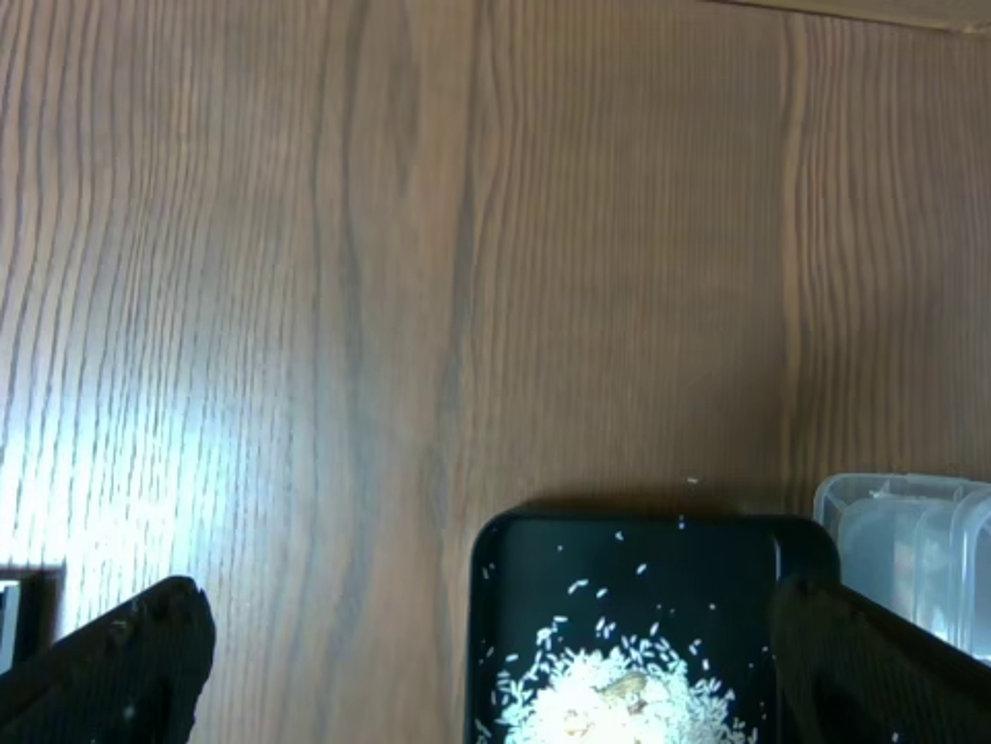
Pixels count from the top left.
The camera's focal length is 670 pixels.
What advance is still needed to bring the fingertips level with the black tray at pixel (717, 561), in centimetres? around 21.7 cm
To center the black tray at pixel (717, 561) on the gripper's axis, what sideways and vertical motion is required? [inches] 5.1 in right; 7.2 in down
